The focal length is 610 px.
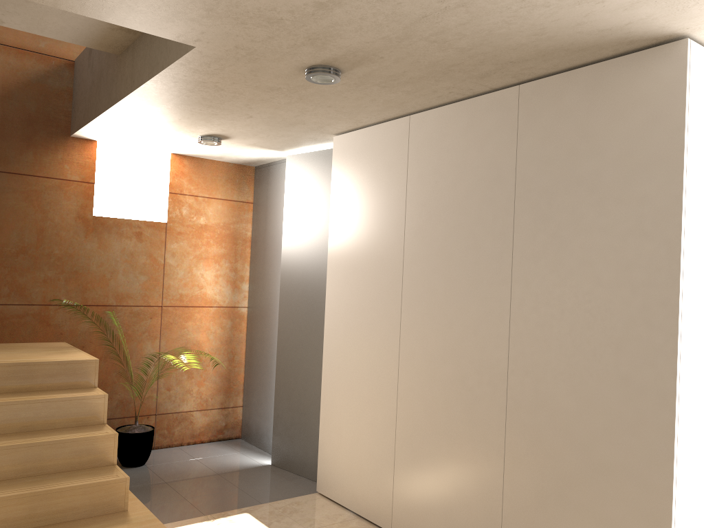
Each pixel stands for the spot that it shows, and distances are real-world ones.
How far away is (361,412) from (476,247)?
1373 mm

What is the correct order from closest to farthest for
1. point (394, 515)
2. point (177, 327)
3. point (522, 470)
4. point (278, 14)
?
1. point (278, 14)
2. point (522, 470)
3. point (394, 515)
4. point (177, 327)

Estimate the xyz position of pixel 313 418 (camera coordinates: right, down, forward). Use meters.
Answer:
(-0.29, 1.16, 4.59)

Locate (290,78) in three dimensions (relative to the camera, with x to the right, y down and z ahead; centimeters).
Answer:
(-31, -95, 312)

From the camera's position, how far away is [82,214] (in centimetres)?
480

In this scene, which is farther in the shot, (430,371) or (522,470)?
(430,371)

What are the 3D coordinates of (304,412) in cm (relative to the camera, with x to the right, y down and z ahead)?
(-37, 114, 467)

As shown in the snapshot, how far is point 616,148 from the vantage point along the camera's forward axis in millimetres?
2573

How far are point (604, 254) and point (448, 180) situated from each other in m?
1.03

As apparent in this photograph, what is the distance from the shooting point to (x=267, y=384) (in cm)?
528

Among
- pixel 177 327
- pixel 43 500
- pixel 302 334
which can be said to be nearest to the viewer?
pixel 43 500

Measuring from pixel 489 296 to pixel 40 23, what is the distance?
2808 millimetres

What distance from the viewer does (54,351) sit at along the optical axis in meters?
4.18

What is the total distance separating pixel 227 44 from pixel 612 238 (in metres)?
1.86

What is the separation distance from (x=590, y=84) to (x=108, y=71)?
2.92m

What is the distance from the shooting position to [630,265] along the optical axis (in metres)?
2.50

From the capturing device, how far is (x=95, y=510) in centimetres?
321

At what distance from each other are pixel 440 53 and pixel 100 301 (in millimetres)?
3487

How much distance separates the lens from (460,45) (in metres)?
2.57

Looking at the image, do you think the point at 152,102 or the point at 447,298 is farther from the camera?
the point at 152,102

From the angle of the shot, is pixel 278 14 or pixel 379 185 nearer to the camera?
pixel 278 14

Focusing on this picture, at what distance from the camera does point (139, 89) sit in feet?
11.2

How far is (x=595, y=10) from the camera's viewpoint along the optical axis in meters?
2.20
